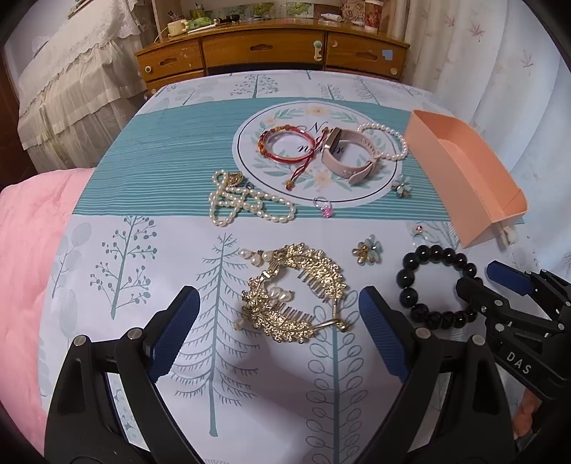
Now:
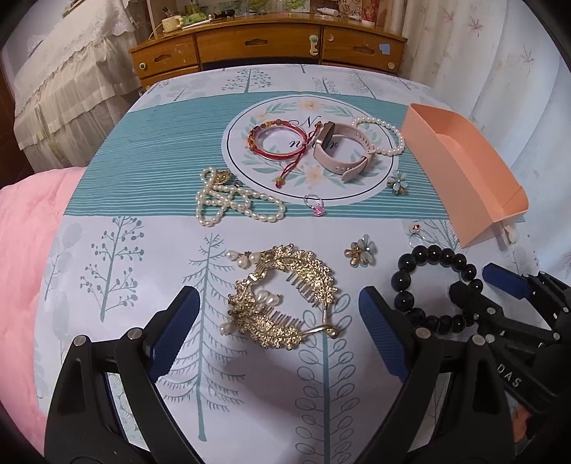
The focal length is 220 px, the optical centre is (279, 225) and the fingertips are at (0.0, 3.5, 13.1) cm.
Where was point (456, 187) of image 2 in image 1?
[457, 190]
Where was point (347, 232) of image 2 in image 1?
[354, 232]
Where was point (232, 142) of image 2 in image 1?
[242, 146]
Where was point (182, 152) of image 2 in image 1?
[193, 155]
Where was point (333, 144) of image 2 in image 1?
[340, 149]
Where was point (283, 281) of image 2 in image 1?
[295, 278]
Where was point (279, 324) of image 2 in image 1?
[291, 319]
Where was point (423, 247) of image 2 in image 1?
[425, 246]
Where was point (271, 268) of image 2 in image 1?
[283, 265]
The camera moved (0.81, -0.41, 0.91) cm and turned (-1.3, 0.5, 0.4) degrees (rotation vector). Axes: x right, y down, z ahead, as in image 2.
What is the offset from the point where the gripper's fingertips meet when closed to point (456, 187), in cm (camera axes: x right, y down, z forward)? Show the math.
Same point in image 1: (457, 190)
Lens distortion: too large to triangulate
Depth: about 16.9 cm
Right of the camera: about 18.2 cm
Down from the camera: about -3.9 cm
Offset = (right, down, depth) - fingertips = (18.2, -3.9, 16.9) - (0.0, 3.5, 13.1) = (18.2, -7.4, 3.8) cm
Between the fingers? no
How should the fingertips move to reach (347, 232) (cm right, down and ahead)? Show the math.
Same point in image 1: (354, 232)
Lens distortion: small
Without the rotation = (354, 232) rotated by (1.3, -0.5, -0.4) degrees = (352, 226)
Parallax in y = 226 - 232 = -6 px, too small to triangulate
Depth: about 18.3 cm
Right of the camera: about 5.8 cm
Down from the camera: about 0.5 cm
Offset = (right, down, depth) - fingertips = (5.8, 0.5, 18.3) - (0.0, 3.5, 13.1) = (5.8, -3.0, 5.2) cm
Between the fingers? no
